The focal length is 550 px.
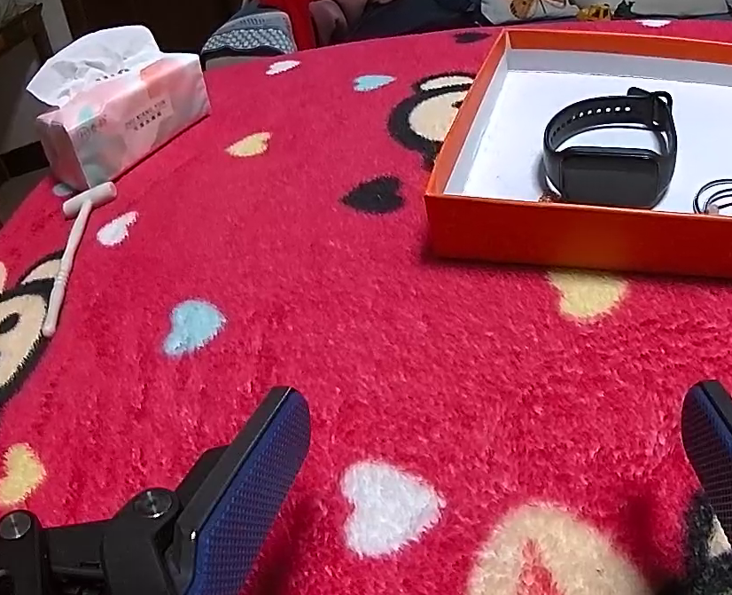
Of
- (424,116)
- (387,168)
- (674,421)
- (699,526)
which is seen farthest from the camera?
(424,116)

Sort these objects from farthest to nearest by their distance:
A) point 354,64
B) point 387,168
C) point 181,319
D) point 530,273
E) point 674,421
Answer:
point 354,64, point 387,168, point 181,319, point 530,273, point 674,421

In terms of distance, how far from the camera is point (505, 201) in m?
0.19

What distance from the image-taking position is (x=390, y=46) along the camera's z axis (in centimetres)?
43.7

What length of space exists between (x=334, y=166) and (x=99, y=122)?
0.583 ft

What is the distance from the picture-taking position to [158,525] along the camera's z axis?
7.5 centimetres

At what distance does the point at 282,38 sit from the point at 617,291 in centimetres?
118.3

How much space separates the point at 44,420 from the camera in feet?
0.68

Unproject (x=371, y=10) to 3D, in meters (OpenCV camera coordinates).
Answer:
(-0.015, -0.769, 1.336)

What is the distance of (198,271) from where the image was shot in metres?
0.26

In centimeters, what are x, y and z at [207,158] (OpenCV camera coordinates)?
(-10.9, -8.9, 34.7)

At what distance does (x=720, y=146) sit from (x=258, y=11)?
131.2 cm

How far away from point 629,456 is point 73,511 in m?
0.19

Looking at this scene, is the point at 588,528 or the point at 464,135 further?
the point at 464,135

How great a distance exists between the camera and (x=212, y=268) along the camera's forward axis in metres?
0.26

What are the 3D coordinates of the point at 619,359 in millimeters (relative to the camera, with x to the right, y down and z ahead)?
(83, 22, 167)

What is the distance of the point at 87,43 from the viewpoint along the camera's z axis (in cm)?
36.7

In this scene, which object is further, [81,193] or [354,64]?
[354,64]

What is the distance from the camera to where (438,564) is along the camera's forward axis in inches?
5.33

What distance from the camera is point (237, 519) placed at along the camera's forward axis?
86mm

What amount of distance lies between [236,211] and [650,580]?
254 millimetres

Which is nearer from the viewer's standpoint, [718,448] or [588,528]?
[718,448]

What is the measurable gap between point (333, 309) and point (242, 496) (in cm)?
13.3
